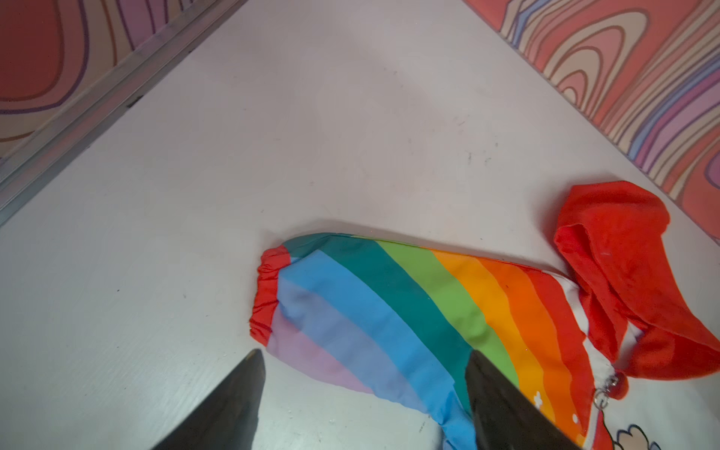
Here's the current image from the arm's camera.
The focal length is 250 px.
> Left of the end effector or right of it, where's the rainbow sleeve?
right
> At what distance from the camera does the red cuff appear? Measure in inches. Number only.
8.8
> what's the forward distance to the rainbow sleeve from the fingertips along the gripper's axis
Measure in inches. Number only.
4.6
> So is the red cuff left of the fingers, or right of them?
left
